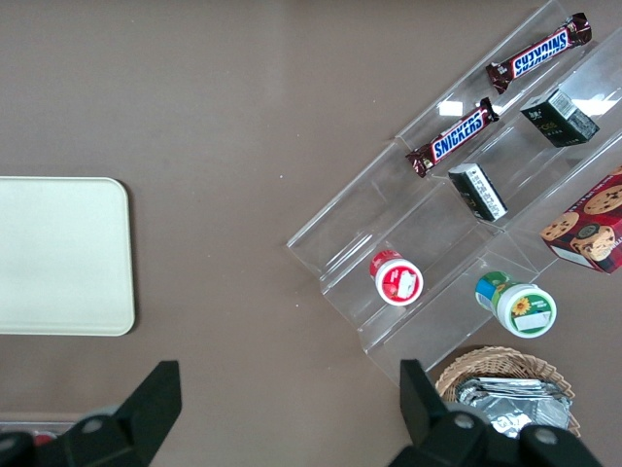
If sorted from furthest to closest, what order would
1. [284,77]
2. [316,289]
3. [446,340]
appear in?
[316,289], [284,77], [446,340]

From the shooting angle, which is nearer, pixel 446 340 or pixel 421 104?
pixel 446 340

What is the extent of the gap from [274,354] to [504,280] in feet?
1.25

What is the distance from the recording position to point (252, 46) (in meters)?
0.57

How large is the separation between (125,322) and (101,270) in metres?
0.09

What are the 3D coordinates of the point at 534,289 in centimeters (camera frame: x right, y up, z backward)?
(20.8, -5.6, -37.1)

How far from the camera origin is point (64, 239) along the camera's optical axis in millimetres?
616

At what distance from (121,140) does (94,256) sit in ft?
0.62

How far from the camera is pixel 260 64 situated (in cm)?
56.9

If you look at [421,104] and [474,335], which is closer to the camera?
[421,104]

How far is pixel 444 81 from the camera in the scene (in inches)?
22.33

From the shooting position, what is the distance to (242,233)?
1.989 ft

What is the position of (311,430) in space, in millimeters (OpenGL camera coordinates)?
(-10, -338, -655)

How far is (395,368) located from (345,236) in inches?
7.97

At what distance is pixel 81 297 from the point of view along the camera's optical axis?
0.63 m

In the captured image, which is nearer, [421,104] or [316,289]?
[421,104]

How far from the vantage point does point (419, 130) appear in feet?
1.87

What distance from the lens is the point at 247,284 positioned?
0.62 m

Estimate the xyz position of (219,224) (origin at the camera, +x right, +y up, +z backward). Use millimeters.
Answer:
(-154, 10, -605)

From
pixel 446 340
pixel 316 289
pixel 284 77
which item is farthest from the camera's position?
pixel 316 289

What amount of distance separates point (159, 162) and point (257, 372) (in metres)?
0.37

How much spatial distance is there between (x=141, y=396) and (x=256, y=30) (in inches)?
22.14

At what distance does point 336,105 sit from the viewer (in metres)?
0.57
